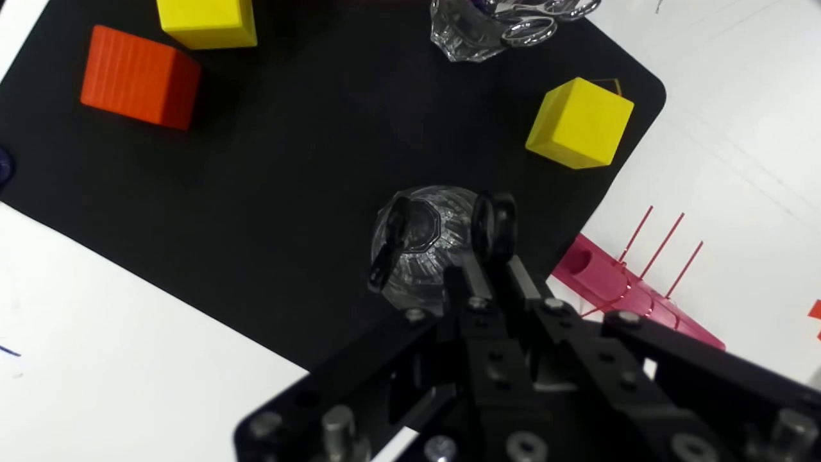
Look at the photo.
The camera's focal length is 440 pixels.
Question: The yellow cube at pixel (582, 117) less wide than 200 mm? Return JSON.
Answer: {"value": true}

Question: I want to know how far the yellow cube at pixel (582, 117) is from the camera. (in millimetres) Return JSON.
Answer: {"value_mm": 316}

